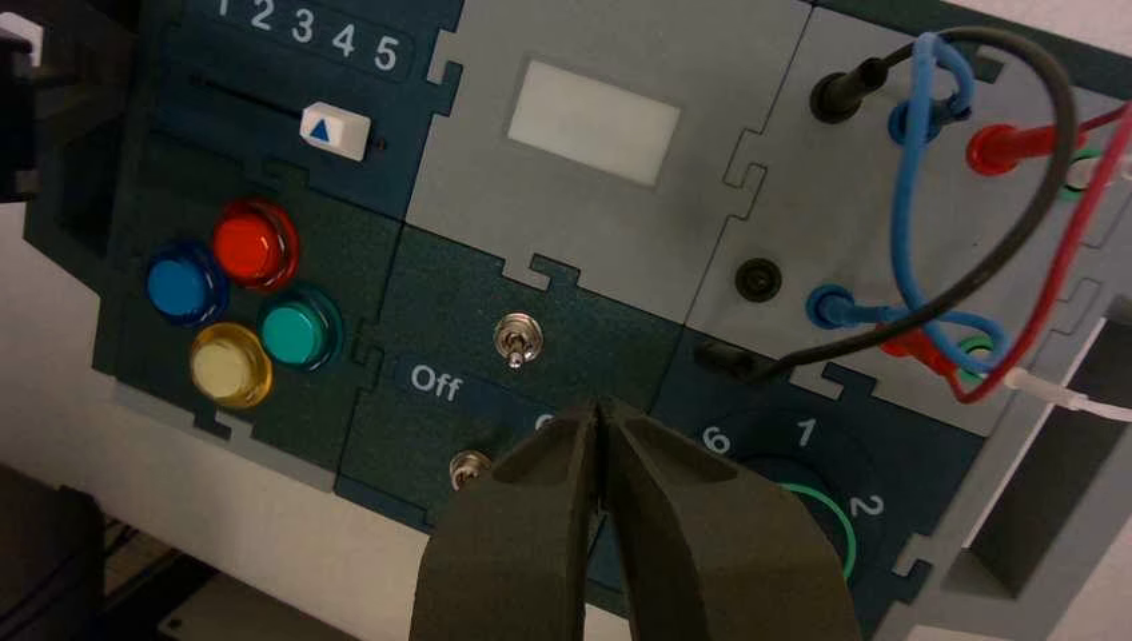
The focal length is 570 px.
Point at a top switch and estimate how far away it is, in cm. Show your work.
Location: (335, 127)
Edges: (328, 150), (341, 109)
Size in pixels = √((341 - 328)² + (150 - 109)²) = 43 px
Real size ≈ 1.4 cm
Distance = focal length · real size / size in pixels = 570 · 1.4 / 43 = 18.6 cm
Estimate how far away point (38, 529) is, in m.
0.37
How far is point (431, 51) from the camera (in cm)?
18.4
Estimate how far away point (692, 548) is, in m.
0.07
